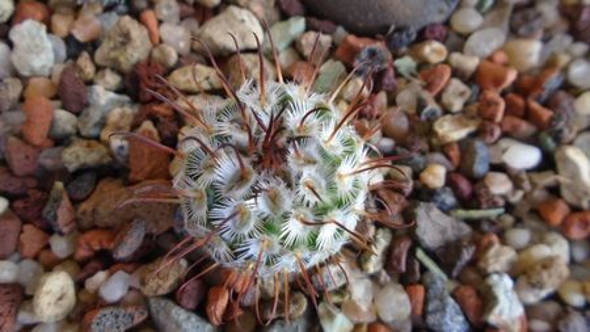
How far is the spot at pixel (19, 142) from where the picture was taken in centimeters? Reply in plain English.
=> 19 centimetres from the camera.
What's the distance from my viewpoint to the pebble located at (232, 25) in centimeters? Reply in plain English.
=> 21 centimetres from the camera.
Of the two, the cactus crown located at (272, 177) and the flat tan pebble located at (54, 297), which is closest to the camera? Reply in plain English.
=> I'd say the cactus crown.
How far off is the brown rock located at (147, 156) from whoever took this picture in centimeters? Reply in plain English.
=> 19 centimetres, roughly.
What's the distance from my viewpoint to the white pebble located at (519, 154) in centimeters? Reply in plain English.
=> That's 21 centimetres.
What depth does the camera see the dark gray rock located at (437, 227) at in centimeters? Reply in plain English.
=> Approximately 20 centimetres.
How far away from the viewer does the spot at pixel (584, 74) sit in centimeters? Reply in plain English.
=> 21 centimetres from the camera.
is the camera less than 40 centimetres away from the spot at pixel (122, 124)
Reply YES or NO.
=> YES
